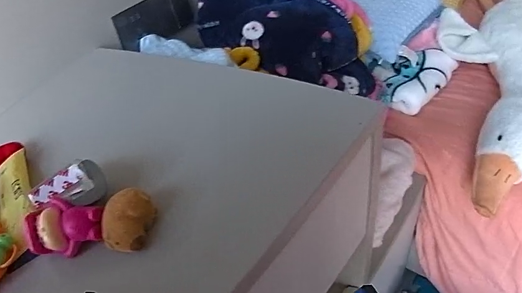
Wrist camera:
Operator: Cropping away the half of the image without the brown toy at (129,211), which half would be kept, left or right?
Robot: left
Operator: If the camera pans left, will the brown toy drift toward the middle of the frame?
Robot: yes
